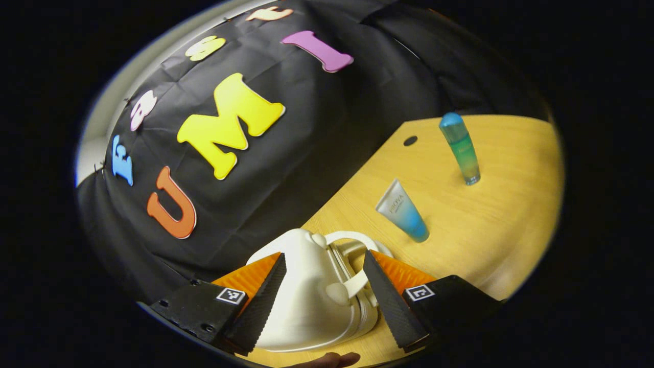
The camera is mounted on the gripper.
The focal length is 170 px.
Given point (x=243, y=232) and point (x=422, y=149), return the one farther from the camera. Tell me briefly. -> It would be point (x=243, y=232).
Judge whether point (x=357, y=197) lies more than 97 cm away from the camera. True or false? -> False
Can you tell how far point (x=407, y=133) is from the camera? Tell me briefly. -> The depth is 46.6 cm.
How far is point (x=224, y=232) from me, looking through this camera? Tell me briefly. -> Depth: 47.8 cm.
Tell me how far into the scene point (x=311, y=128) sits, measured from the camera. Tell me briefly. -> About 44.5 cm from the camera.
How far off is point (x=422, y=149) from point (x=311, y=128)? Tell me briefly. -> I get 32.0 cm.
